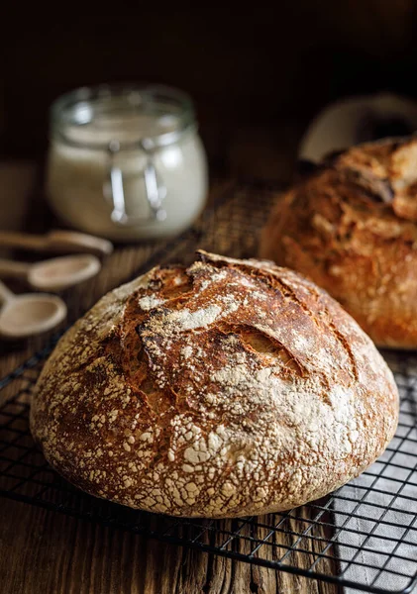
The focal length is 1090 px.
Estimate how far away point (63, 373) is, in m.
0.61
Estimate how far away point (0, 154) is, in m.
1.06
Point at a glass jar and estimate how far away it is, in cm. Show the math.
Location: (127, 162)
Edges: (52, 119), (202, 206)
Size in the image = √((202 - 52)² + (206 - 119)²) = 173 px
Physical size ≈ 12.9 cm
Distance = focal length · physical size / size in the image = 1090 · 12.9 / 173 = 81.3 cm
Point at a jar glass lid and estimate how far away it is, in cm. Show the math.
Location: (122, 116)
Edges: (51, 118), (193, 114)
Size in the image = √((193 - 51)² + (118 - 114)²) = 142 px
Physical size ≈ 10.8 cm
Distance = focal length · physical size / size in the image = 1090 · 10.8 / 142 = 82.9 cm
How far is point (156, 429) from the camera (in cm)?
57.0
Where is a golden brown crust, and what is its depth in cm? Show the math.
Location: (215, 392)
Edges: (34, 401), (393, 386)
Size in the image = √((393 - 34)² + (401 - 386)²) = 359 px
Physical size ≈ 19.2 cm
Distance = focal length · physical size / size in the image = 1090 · 19.2 / 359 = 58.3 cm
